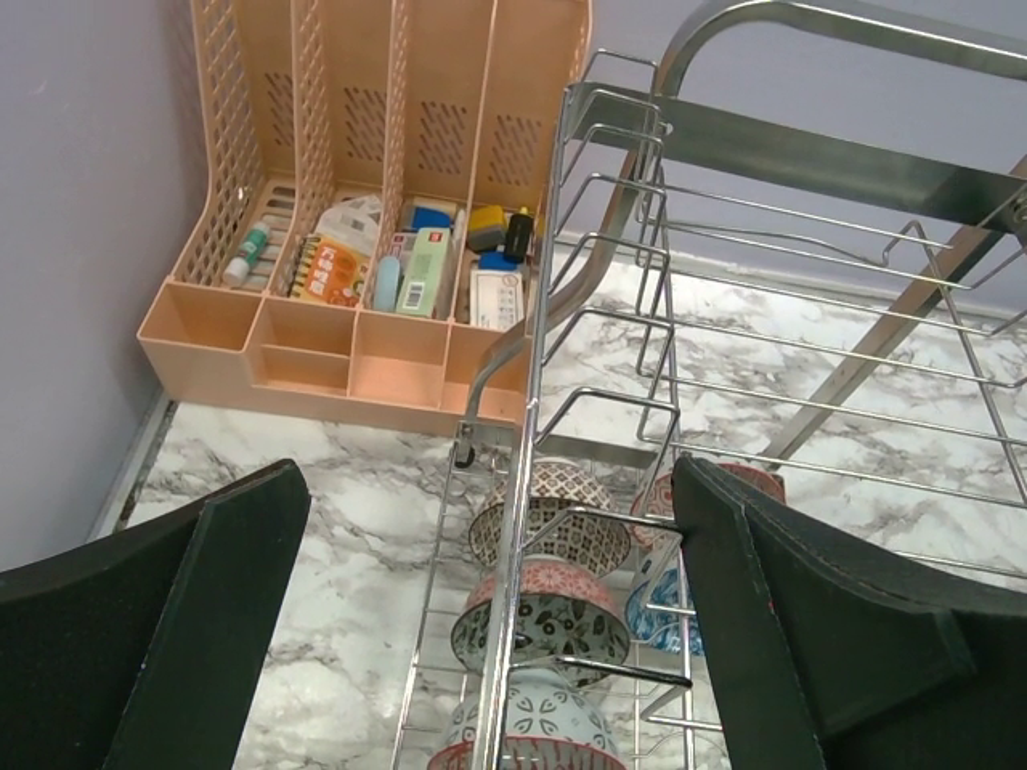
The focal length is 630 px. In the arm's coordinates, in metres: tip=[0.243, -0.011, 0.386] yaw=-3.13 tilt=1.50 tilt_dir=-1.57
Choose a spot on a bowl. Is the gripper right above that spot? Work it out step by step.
Bowl: pixel (589, 541)
Spot straight below the gripper: (428, 722)
Gap right in the image: about 0.097 m
Gap up in the image: about 0.096 m
Image right, in the arm's axes = (cos(yaw), sin(yaw)) = (cos(-3.13), sin(-3.13)) = (-1.000, -0.012)
Image up, in the arm's axes = (-sin(yaw), cos(yaw)) = (0.012, -1.000)
Move = gap right * image right + gap up * image up = 0.097 * (-1.000, -0.012) + 0.096 * (0.012, -1.000) = (-0.096, -0.097) m
Target = tip + move = (0.243, -0.011) + (-0.096, -0.097) = (0.147, -0.108) m
Distance to move = sqrt((-0.096)^2 + (-0.097)^2) = 0.136 m
Lined up (within 0.02 m)? 0.136 >= 0.02, so no
